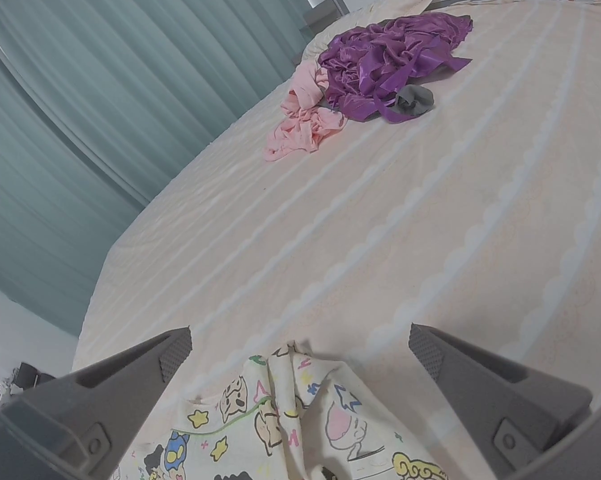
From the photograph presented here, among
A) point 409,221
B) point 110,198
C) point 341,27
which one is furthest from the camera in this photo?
point 110,198

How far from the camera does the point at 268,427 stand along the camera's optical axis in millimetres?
137

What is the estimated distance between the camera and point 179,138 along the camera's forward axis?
1263 mm

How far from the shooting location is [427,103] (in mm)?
274

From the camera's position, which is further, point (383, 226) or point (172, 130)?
point (172, 130)

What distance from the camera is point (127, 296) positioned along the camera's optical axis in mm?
516

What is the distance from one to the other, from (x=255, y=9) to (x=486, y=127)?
5.413 ft

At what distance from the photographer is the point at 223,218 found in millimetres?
445

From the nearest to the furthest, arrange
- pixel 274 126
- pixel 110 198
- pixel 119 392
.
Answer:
pixel 119 392
pixel 274 126
pixel 110 198

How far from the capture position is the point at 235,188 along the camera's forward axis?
49.8cm

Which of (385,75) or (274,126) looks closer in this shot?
(385,75)

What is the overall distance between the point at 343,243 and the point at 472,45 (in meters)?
0.522

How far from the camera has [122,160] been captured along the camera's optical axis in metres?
1.158

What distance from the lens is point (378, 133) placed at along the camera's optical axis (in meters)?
0.325

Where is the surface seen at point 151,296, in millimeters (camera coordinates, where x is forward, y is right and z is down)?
(430, -308, 124)

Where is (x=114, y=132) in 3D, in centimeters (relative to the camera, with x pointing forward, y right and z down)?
(105.7, -112.0, -62.5)

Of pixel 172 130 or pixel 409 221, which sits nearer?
pixel 409 221

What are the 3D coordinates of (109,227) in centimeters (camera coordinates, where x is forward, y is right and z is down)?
(133.8, -133.8, -6.2)

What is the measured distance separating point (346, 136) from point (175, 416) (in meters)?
0.479

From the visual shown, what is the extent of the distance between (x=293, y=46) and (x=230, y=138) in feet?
3.453

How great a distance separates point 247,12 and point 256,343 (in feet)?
5.736

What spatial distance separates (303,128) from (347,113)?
8.8cm

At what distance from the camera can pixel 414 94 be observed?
27.0cm
